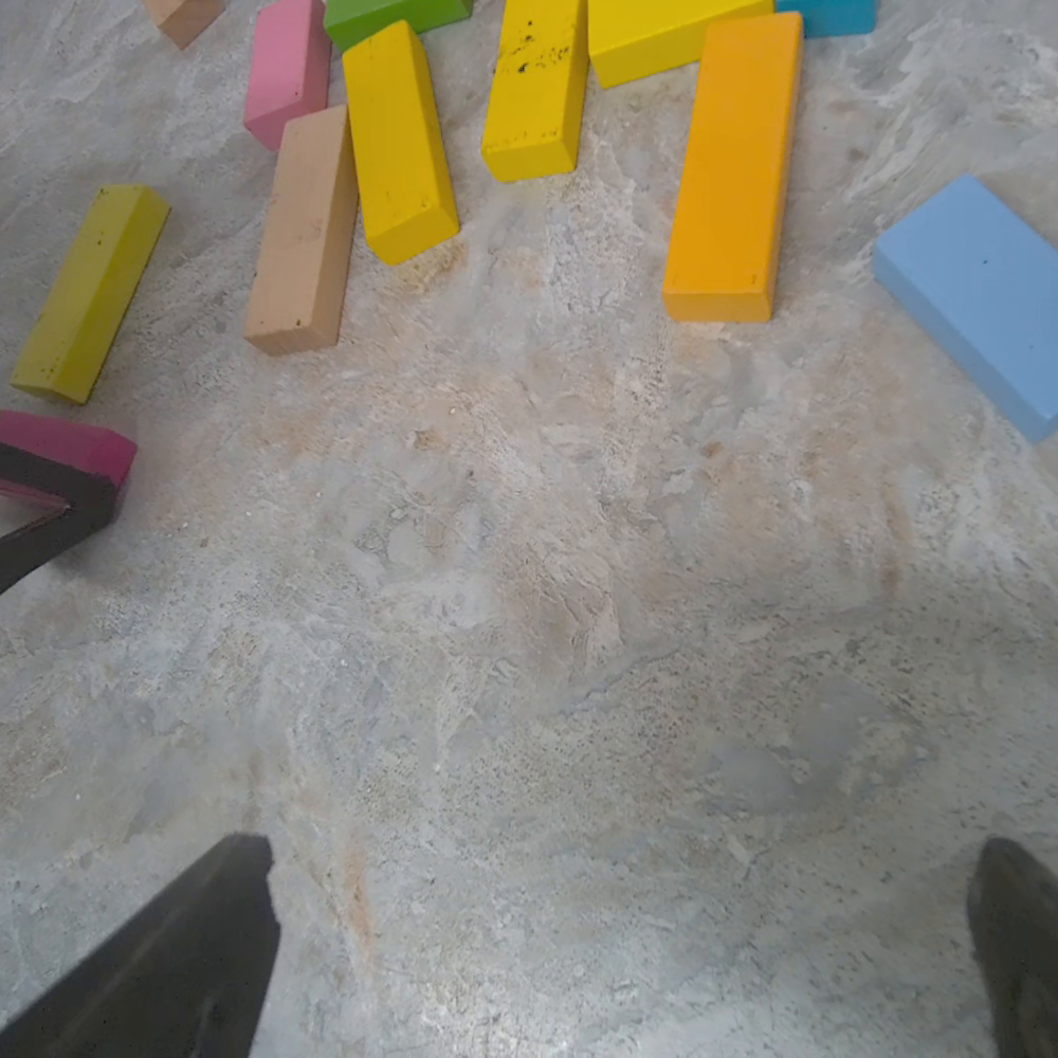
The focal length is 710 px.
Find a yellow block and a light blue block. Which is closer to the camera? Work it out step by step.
Yellow block: at (83, 314), depth ≈ 28.7 cm
Light blue block: at (1014, 310), depth ≈ 16.8 cm
Comparison: 16.8 < 28.7
Answer: light blue block
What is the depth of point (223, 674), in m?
0.227
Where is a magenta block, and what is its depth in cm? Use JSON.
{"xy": [294, 50], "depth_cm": 29.8}
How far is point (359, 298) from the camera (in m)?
0.260
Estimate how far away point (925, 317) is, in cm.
18.3
